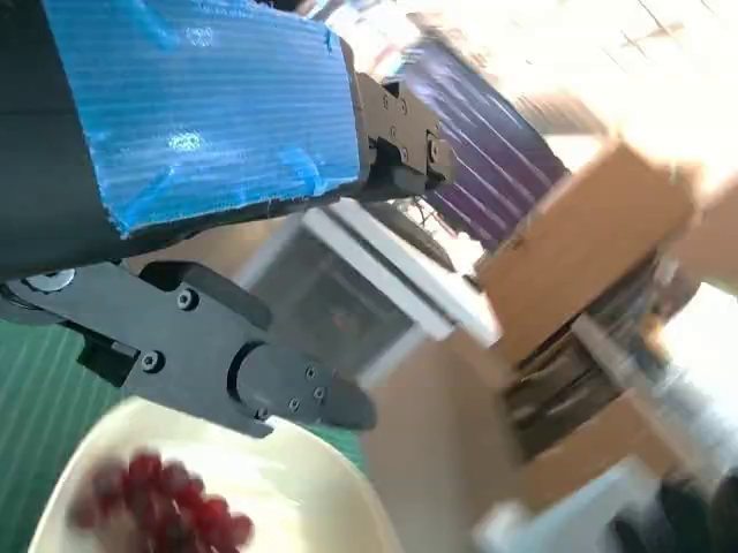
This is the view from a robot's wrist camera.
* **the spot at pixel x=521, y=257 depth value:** 161.5 in
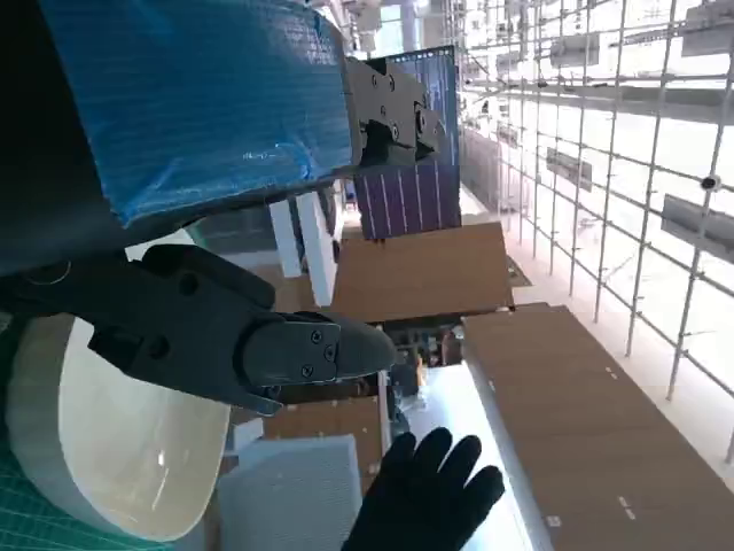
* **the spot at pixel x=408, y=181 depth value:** 58.9 in
